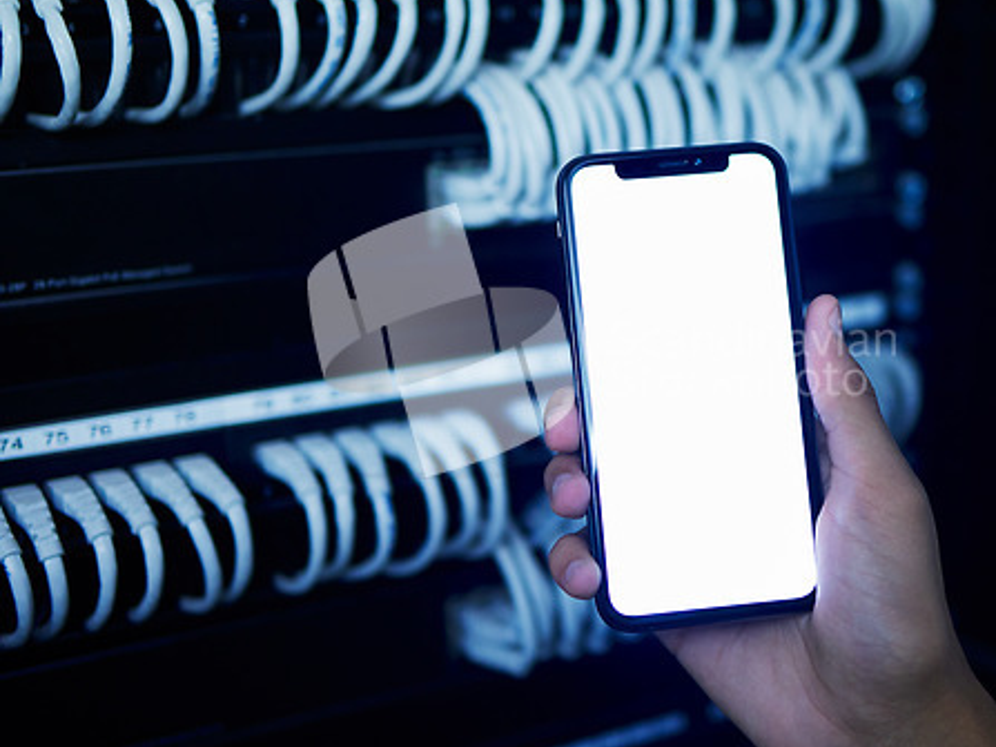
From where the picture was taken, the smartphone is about 0.62 m away.
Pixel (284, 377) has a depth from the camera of 0.66 m.
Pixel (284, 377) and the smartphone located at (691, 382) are 0.13 m apart.
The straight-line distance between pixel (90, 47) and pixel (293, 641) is 0.21 m.
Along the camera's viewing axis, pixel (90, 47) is 0.59 m out.
